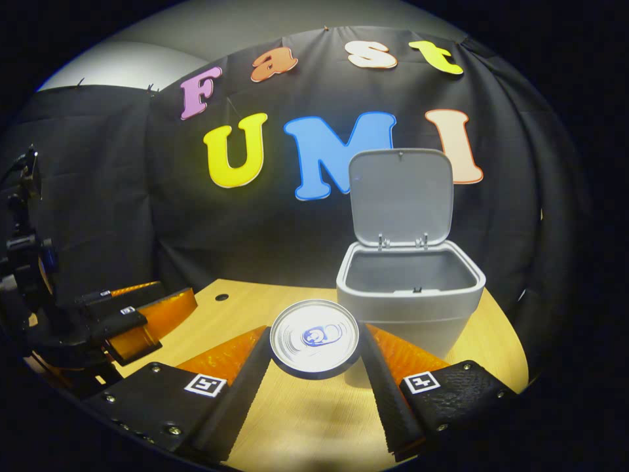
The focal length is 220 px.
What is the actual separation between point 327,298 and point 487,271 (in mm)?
571

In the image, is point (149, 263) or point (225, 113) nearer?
point (225, 113)

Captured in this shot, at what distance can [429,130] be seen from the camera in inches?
18.96

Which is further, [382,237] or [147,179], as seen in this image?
[147,179]

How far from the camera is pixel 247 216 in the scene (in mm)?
689

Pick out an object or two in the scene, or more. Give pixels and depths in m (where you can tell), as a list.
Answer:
- bin (409,308): 0.194 m
- pop can (314,337): 0.122 m
- table (491,334)

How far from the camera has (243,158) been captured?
644 millimetres

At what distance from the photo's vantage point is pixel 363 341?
12.1cm

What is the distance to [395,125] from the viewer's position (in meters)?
0.507

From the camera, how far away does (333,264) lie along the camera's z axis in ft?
2.160

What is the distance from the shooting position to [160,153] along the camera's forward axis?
0.704 metres

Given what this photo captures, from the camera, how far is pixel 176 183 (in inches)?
28.29

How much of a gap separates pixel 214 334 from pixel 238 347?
480 mm

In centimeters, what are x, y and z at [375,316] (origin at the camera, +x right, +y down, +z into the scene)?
(6.7, 9.9, 20.7)

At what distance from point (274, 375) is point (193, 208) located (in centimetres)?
72.1

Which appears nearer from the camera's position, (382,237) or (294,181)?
(382,237)

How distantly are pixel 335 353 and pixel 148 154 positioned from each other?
3.753 feet

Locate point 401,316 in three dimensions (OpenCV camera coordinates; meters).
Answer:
(0.096, 0.098, 0.199)
